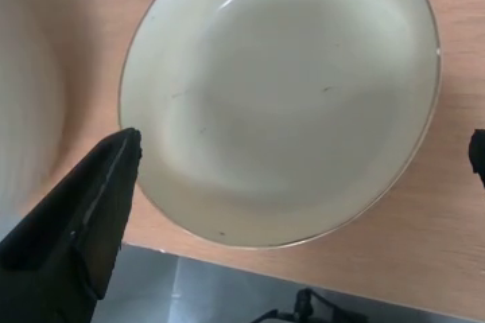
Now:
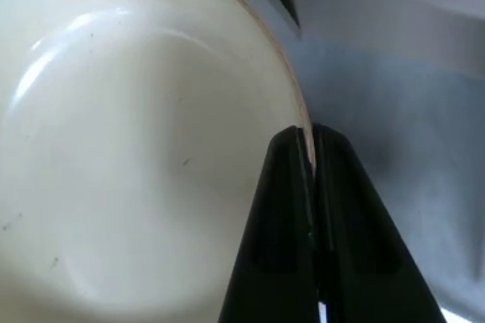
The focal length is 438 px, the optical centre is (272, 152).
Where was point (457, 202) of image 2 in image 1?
out of view
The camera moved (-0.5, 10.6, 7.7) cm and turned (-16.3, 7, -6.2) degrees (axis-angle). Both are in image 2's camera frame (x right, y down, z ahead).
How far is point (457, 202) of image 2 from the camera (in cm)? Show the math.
Same point in image 1: out of view, so can't triangulate
Estimated depth ~ 85.7 cm
